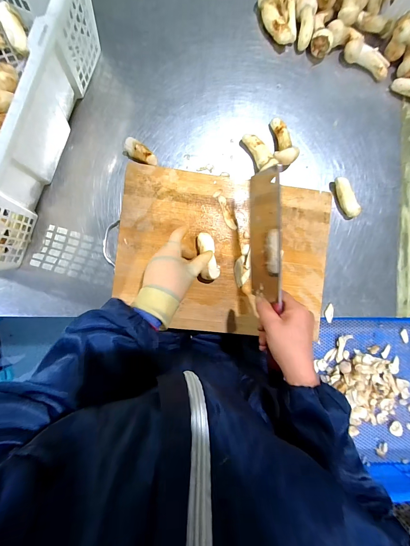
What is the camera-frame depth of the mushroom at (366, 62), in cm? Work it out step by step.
Edge pixels: (344, 46), (388, 72)
True size parallel to the image plane ≈ 9.6 cm
Apparent size = √((388 − 344)² + (72 − 46)²) = 51 px
Focal length ≈ 260 px
Depth = focal length × true size ÷ apparent size = 260 × 9.6 ÷ 51 = 48.9 cm
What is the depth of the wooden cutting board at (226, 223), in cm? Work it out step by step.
Edge pixels: (118, 240), (326, 265)
True size parallel to the image plane ≈ 38.1 cm
Apparent size = √((326 − 118)² + (265 − 240)²) = 209 px
Depth = focal length × true size ÷ apparent size = 260 × 38.1 ÷ 209 = 47.4 cm
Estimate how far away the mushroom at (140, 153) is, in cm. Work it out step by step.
Edge pixels: (124, 142), (157, 165)
True size parallel to the image plane ≈ 7.2 cm
Apparent size = √((157 − 124)² + (165 − 142)²) = 40 px
Depth = focal length × true size ÷ apparent size = 260 × 7.2 ÷ 40 = 46.8 cm
